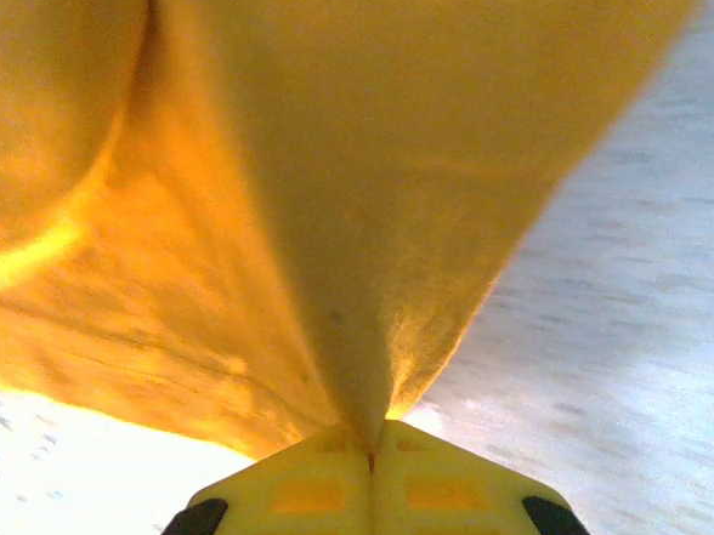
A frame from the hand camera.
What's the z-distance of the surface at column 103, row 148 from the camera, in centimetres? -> 9.3
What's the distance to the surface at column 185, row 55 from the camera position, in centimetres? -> 8.6
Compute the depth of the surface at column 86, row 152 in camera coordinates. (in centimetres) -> 9.1
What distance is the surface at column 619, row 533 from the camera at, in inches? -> 4.9
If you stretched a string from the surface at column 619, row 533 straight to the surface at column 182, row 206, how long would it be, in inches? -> 5.4
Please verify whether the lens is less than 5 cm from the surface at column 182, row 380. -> no
